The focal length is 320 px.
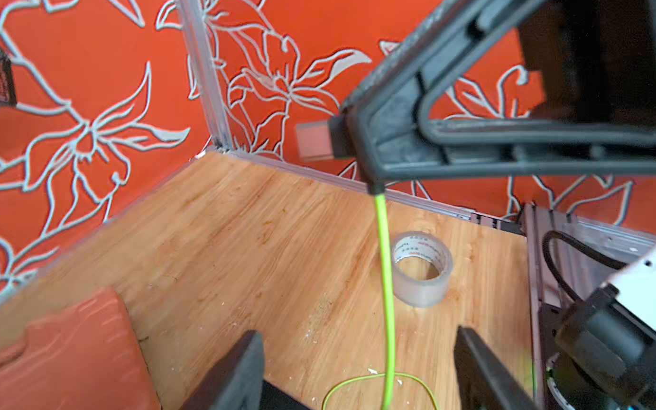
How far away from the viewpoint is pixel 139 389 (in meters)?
0.360

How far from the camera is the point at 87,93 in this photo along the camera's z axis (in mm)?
557

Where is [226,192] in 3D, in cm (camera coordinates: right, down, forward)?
(-20.2, -2.8, 66.9)

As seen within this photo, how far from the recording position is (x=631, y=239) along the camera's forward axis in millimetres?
528

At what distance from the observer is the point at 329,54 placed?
1.955 ft

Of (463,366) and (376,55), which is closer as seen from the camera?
(463,366)

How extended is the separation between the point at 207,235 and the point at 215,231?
14mm

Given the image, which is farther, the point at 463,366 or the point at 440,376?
the point at 440,376

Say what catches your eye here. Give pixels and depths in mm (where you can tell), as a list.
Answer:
- black plug [337, 138]
- wired earphones [385, 284]
- wooden counter [239, 244]: 568 mm

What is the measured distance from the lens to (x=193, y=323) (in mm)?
470

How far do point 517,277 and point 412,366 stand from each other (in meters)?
0.220

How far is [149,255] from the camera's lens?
56.0 cm

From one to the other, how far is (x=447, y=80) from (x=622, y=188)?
0.658 meters

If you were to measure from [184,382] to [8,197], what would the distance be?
14.64 inches

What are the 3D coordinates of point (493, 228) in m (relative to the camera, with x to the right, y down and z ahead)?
(0.300, 0.039, 0.562)

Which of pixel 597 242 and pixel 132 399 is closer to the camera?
pixel 132 399

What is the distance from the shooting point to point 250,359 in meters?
0.088

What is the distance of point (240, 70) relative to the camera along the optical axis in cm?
71.5
